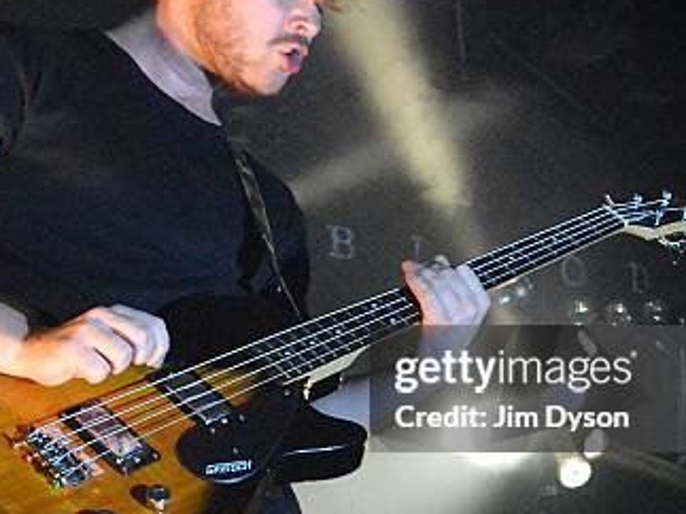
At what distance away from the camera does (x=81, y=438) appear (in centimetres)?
172

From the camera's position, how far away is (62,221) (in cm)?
205

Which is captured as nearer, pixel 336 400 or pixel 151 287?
pixel 151 287

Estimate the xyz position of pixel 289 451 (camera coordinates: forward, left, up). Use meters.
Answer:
(1.95, 0.10, -0.38)

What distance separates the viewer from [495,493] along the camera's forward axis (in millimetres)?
6166

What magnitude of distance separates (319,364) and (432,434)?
3673 millimetres

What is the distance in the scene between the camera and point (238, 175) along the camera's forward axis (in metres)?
2.52

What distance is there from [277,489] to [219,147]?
0.88 metres

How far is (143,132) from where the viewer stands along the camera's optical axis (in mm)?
2268

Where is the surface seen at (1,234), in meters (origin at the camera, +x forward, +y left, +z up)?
(2.01, 0.70, 0.05)

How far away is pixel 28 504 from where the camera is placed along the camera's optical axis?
5.07ft

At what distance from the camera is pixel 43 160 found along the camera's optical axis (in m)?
2.07

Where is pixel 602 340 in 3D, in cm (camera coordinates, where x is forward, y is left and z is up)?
(657, -164, -53)

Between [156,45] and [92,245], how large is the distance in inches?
28.9

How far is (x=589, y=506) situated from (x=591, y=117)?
2568mm

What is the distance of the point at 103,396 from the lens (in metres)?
1.83

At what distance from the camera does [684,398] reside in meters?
6.92

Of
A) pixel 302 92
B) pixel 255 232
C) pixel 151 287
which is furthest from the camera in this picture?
pixel 302 92

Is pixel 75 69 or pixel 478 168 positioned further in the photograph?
pixel 478 168

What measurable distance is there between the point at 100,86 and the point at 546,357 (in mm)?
4765

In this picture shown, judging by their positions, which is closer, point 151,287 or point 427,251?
point 151,287

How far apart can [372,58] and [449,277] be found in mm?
3725

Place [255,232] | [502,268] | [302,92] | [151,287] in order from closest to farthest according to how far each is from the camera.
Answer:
1. [151,287]
2. [255,232]
3. [502,268]
4. [302,92]
